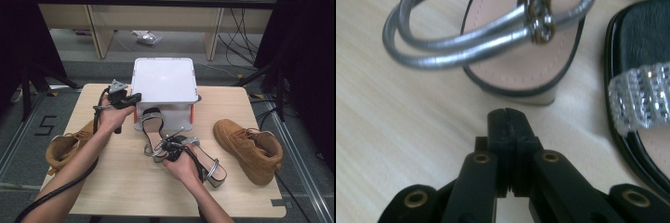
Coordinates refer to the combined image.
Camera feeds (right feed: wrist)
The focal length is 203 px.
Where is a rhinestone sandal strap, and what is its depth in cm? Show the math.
Pixel: (645, 94)
Endpoints: (642, 66), (655, 126)
Size in the image = √((655 − 642)² + (126 − 66)²) = 61 px
Actual size ≈ 3.0 cm
Depth = focal length × actual size ÷ size in the image = 203 × 3.0 ÷ 61 = 10.0 cm
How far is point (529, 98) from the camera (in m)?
0.133
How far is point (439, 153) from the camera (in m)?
0.142
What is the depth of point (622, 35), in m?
0.113
